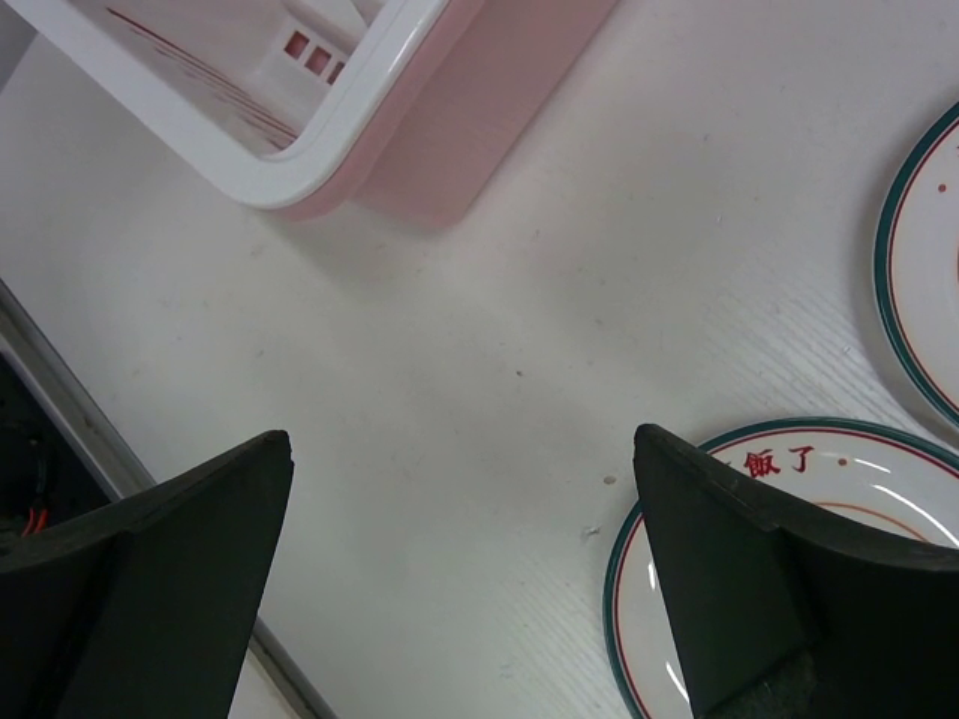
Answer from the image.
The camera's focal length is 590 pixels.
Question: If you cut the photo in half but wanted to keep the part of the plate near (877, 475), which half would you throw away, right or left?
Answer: Left

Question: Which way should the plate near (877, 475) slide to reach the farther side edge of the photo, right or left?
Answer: Left

